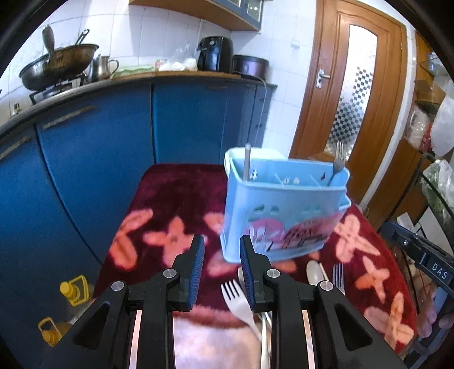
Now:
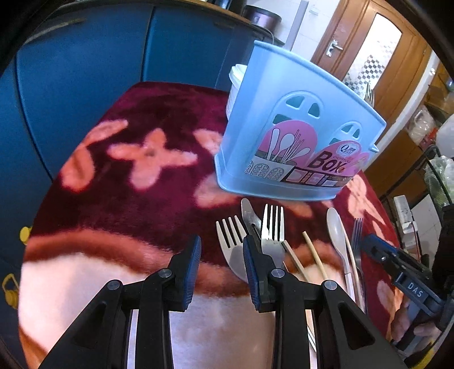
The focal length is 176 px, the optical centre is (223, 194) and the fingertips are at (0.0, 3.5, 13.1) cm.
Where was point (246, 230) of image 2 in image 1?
[241, 288]
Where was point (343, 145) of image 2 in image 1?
[305, 222]
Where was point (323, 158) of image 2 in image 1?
[293, 232]
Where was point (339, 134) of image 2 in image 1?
[300, 215]
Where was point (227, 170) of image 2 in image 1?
[227, 249]
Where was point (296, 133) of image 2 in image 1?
[266, 225]
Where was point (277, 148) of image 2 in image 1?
[255, 236]
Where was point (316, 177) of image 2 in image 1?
[294, 242]
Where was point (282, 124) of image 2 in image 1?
[254, 223]
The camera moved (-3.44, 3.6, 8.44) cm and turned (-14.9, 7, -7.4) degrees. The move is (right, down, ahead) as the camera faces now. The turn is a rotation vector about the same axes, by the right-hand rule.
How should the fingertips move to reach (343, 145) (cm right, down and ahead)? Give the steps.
Same point in image 1: (305, 222)
Lens distortion: too large to triangulate
Estimated depth ~ 13.2 cm
Right of the camera ~ 11.2 cm
Down from the camera ~ -4.6 cm
Offset = (right, down, depth) - fingertips = (11.2, -4.6, 13.2) - (0.0, 3.5, 13.1) = (11.2, -8.1, 0.1) cm
Would the fingertips close on that exact spot? no
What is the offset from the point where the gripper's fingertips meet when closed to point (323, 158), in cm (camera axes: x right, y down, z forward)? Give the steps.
Same point in image 1: (293, 232)
Lens distortion: too large to triangulate
Estimated depth ~ 14.7 cm
Right of the camera ~ 9.6 cm
Down from the camera ~ -3.4 cm
Offset = (right, down, depth) - fingertips = (9.6, -3.4, 14.7) - (0.0, 3.5, 13.1) = (9.6, -6.9, 1.6) cm
Would the fingertips close on that exact spot? no
